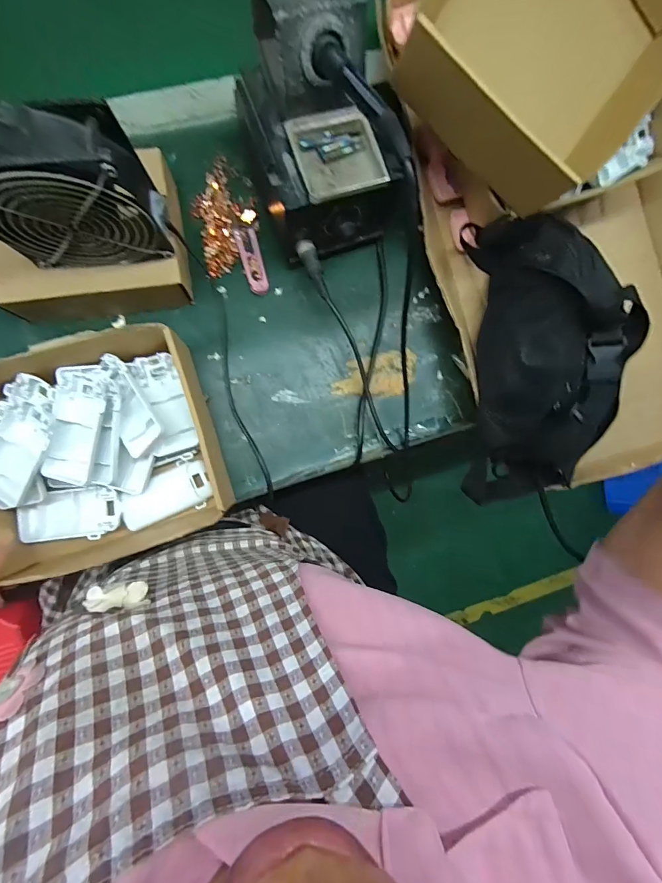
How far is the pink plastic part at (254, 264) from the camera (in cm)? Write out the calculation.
Edge pixels: (243, 225), (261, 295)
True span ≈ 7.7 cm
Span in the image = √((261 - 243)² + (295 - 225)²) = 72 px
Focal length ≈ 380 px
Depth = focal length × true span / span in the image = 380 × 7.7 / 72 = 40.6 cm
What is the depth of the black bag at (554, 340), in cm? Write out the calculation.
Edge pixels: (552, 212), (550, 488)
True span ≈ 27.0 cm
Span in the image = √((552 - 550)² + (488 - 212)²) = 276 px
Depth = focal length × true span / span in the image = 380 × 27.0 / 276 = 37.2 cm
